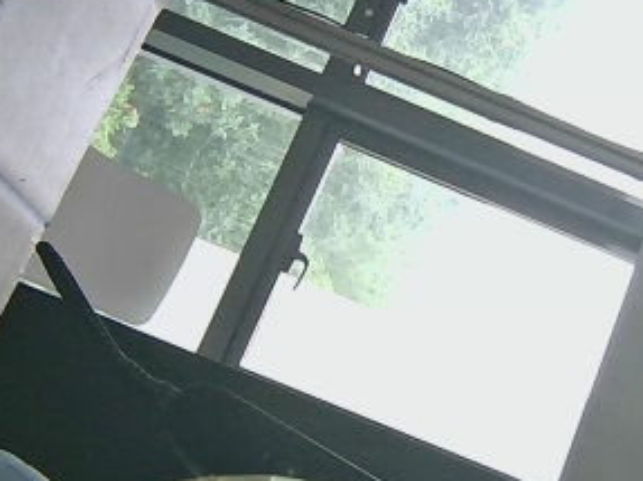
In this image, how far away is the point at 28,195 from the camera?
1.316 meters

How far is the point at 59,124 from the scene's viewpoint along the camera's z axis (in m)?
1.327

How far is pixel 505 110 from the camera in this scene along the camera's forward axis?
1477mm

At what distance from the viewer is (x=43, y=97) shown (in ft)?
4.083

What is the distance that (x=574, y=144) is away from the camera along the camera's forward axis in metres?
1.461
